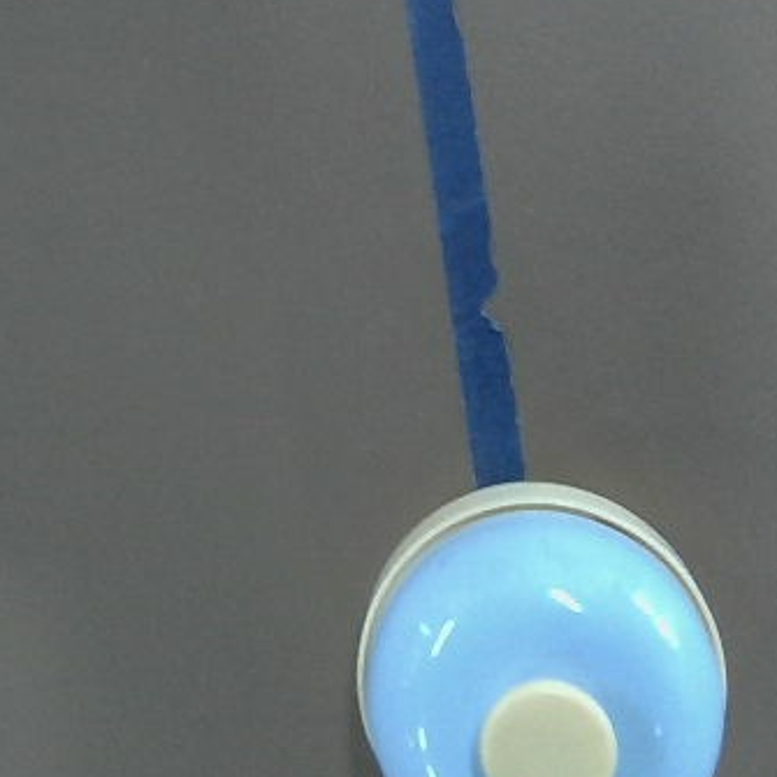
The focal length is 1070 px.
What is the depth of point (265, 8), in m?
0.209
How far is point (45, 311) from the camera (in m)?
0.212
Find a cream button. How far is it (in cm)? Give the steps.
Position in the image: (548, 748)
Edges: (481, 749), (615, 749)
Apparent size = 615 - 481 = 134 px
Actual size ≈ 2.0 cm
Depth = focal length × actual size / apparent size = 1070 × 2.0 / 134 = 16.0 cm
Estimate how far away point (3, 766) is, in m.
0.213
